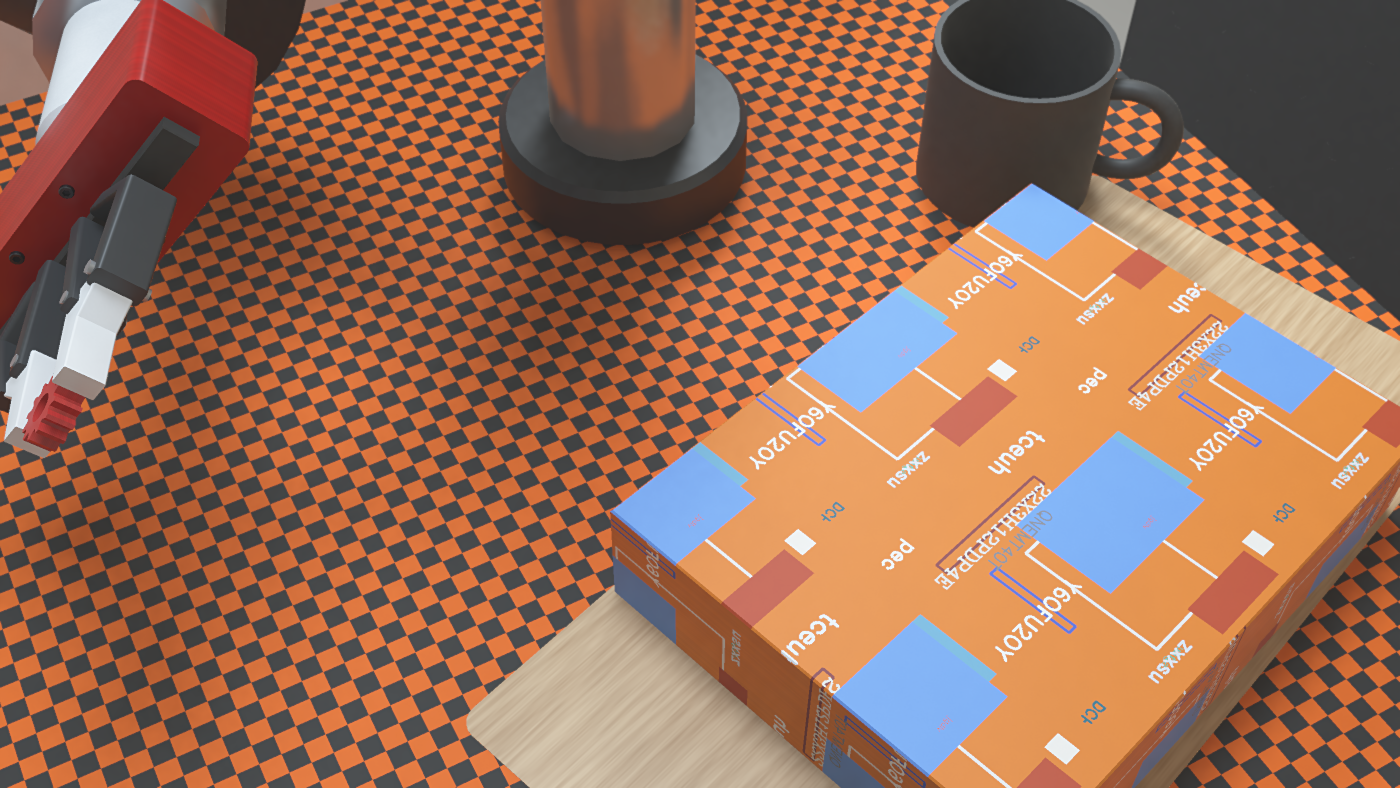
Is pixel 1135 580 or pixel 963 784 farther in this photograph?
pixel 1135 580

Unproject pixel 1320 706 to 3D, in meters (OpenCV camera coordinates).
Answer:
(0.239, 0.120, 0.644)

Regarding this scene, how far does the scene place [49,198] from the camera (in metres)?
0.550

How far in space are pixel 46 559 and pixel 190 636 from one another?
0.248ft

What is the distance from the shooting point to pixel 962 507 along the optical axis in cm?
63.4

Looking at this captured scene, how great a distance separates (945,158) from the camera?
2.616ft

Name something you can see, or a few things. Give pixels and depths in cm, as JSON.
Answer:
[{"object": "mug", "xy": [1026, 135], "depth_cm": 76.4}]

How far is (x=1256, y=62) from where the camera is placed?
1205 mm

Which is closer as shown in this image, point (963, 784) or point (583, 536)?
point (963, 784)

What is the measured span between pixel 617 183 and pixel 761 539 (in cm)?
22.8

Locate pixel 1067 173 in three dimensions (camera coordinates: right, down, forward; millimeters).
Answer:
(174, -104, 789)

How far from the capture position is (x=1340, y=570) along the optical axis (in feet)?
2.245

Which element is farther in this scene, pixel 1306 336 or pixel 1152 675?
pixel 1306 336

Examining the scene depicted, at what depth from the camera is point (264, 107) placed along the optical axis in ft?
2.850

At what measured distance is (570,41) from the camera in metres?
0.748

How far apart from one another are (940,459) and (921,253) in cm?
18.0

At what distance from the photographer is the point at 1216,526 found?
0.629 meters

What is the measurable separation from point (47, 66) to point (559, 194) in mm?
232
